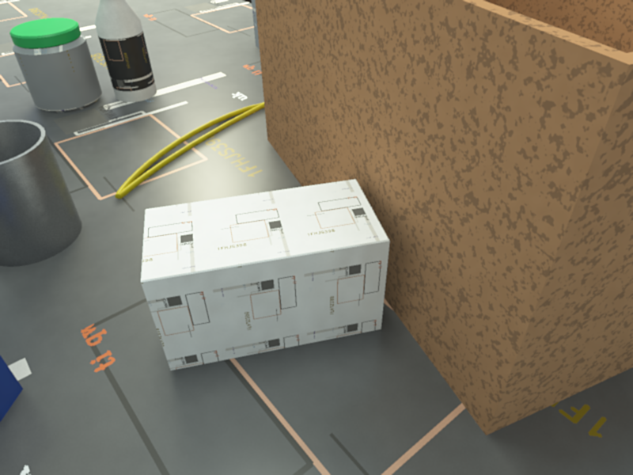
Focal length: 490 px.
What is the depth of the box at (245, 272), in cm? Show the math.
Physical size ≈ 14.7 cm
Edge pixels: (144, 292), (388, 245)
Size in the image = √((388 - 144)² + (292 - 245)²) = 248 px
Depth = focal length · physical size / size in the image = 490 · 14.7 / 248 = 29.0 cm
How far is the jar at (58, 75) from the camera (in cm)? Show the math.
Physical size ≈ 11.9 cm
Edge pixels: (41, 19), (70, 112)
Size in the image = √((70 - 41)² + (112 - 19)²) = 97 px
Depth = focal length · physical size / size in the image = 490 · 11.9 / 97 = 60.1 cm
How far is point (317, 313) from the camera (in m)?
0.328
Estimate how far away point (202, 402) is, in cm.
31.1
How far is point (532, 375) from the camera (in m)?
0.266
